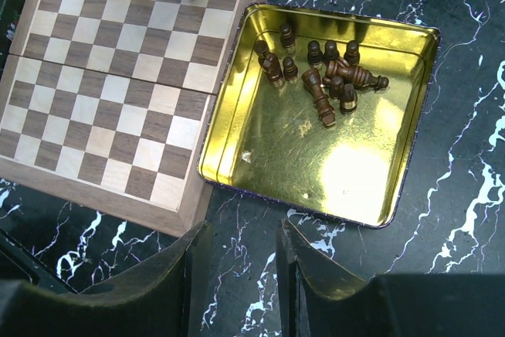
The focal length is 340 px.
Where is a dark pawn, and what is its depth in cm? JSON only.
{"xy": [314, 56], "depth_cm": 31.8}
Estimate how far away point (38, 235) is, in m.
0.394
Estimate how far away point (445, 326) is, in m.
0.031
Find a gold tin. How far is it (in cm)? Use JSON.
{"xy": [330, 170], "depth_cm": 31.9}
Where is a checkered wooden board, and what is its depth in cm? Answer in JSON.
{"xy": [148, 40], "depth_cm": 35.5}
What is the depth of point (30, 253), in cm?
39.4
